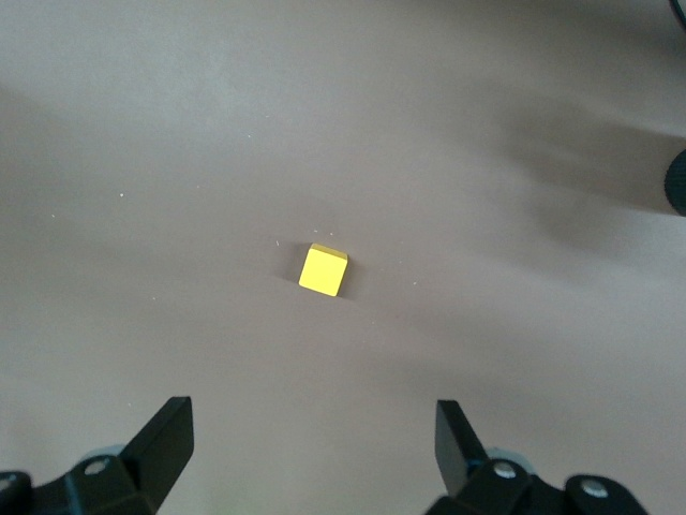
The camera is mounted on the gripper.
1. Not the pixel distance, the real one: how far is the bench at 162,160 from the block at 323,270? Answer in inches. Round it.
10 in.
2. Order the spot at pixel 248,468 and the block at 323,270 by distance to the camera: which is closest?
The block at 323,270.
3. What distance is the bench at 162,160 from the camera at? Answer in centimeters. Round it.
55 cm.
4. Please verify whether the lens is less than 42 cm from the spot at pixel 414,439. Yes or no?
No.
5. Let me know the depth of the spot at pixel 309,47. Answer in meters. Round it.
0.52 m.
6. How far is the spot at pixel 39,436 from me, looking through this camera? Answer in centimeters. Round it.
62 cm.
